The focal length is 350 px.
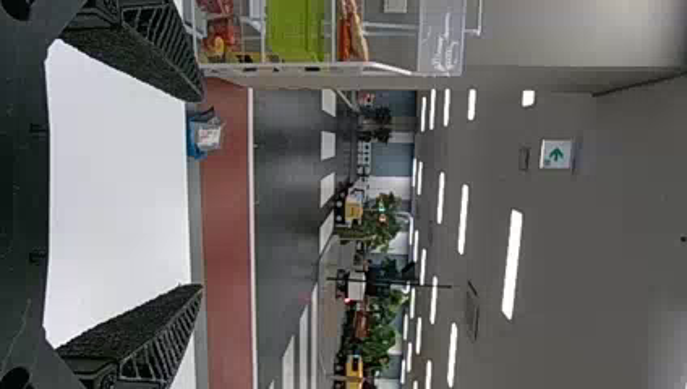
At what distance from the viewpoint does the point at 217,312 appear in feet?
9.00

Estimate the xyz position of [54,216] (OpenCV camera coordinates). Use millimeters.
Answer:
(-275, 22, 330)

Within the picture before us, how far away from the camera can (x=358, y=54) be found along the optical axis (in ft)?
4.42

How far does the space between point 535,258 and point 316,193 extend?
368.7 centimetres

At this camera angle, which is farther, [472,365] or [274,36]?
[472,365]

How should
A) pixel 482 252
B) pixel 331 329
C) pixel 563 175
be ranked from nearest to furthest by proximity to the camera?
pixel 563 175
pixel 482 252
pixel 331 329

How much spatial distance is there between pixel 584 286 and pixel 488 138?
9.726 ft

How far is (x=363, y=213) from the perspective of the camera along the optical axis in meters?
9.56

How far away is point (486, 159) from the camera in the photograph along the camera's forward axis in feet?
17.19

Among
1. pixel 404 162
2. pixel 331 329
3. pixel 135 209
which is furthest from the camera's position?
pixel 404 162

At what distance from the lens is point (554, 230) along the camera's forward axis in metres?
3.17

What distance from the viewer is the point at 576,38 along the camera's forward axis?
1.85m

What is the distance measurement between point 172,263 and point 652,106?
2.69m

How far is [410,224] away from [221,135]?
9617 millimetres

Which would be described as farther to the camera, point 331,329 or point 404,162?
point 404,162

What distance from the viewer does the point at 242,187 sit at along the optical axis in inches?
113.93

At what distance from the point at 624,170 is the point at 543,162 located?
62.3cm

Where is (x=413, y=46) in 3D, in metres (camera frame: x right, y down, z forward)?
(0.390, -0.816, 1.943)

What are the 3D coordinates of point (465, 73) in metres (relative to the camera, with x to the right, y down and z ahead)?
(0.754, -0.737, 2.158)

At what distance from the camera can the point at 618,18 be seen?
1.81 m

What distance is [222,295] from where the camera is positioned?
2.78 m

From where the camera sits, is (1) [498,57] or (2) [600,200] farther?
(2) [600,200]

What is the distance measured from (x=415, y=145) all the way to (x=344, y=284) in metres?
5.14
